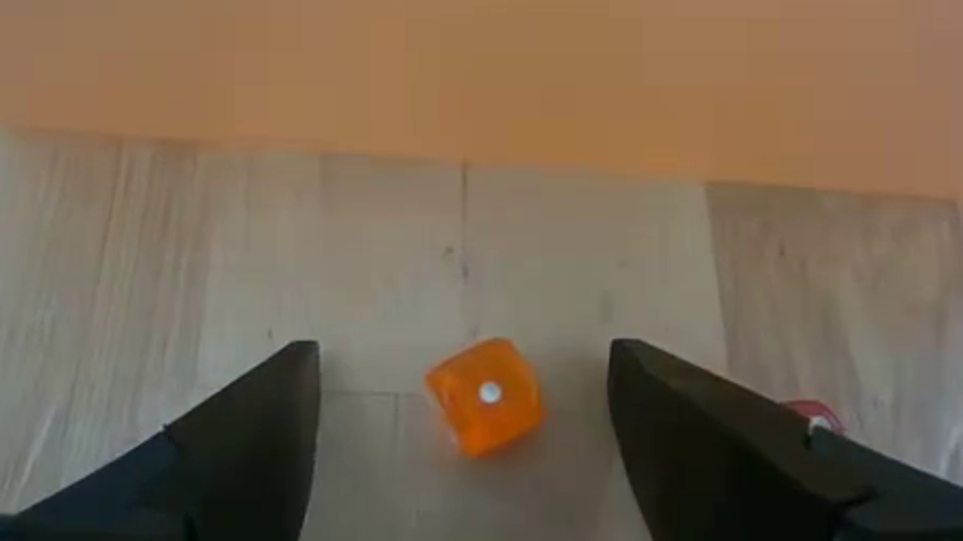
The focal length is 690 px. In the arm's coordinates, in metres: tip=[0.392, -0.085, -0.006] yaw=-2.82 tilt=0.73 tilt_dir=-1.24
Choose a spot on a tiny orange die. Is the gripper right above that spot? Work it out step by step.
Tiny orange die: at (484, 403)
Spot straight below the gripper: (472, 358)
Error right in the picture ~ 0.002 m
Error up in the picture ~ -0.007 m
Picture right, in the arm's axes = (cos(yaw), sin(yaw)) = (cos(-2.82), sin(-2.82)) = (-0.949, -0.316)
Picture up, in the arm's axes = (-sin(yaw), cos(yaw)) = (0.316, -0.949)
Move = error right * picture right + error up * picture up = 0.002 * (-0.949, -0.316) + (-0.007) * (0.316, -0.949) = (-0.004, 0.006) m
Goal = tip + move = (0.392, -0.085) + (-0.004, 0.006) = (0.388, -0.079) m
Distance to move = sqrt((-0.004)**2 + 0.006**2) = 0.007 m
Lined up (within 0.02 m)? 0.007 < 0.02, so yes
